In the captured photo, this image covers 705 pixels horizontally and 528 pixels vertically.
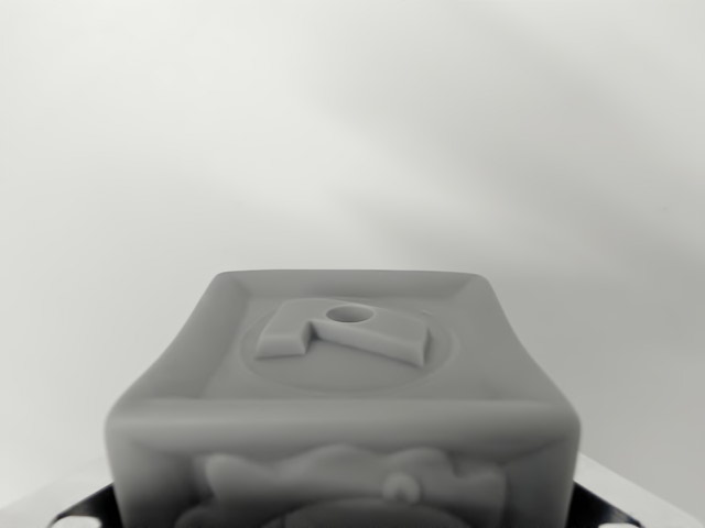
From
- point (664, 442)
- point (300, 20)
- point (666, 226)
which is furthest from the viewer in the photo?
point (664, 442)

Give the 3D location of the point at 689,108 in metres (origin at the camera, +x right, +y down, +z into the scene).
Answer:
(0.120, -0.058, 0.205)

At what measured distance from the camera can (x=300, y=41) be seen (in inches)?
7.79

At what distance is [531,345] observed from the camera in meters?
0.23

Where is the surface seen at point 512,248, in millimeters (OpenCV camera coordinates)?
(60, -7, 220)

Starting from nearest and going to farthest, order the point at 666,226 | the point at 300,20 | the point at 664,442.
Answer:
the point at 300,20
the point at 666,226
the point at 664,442

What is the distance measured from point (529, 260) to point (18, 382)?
0.22 meters

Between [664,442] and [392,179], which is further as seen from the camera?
[664,442]

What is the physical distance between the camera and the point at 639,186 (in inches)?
8.39

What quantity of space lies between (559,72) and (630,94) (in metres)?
0.03

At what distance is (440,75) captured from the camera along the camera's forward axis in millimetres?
201

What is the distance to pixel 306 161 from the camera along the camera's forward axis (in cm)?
21.0

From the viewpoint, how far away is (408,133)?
20.7 centimetres

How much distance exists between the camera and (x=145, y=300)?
0.740 ft

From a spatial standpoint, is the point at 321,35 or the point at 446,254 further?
the point at 446,254

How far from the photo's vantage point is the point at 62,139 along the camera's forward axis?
20.7 centimetres

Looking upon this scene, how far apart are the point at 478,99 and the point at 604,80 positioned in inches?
1.77

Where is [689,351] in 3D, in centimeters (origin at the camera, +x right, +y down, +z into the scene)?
(13.6, 3.6, 23.3)

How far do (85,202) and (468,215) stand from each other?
147mm

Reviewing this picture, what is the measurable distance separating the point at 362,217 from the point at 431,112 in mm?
46

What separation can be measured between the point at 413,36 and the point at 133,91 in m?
0.10

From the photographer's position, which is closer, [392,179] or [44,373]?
[392,179]

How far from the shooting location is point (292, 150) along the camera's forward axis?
20.9 cm
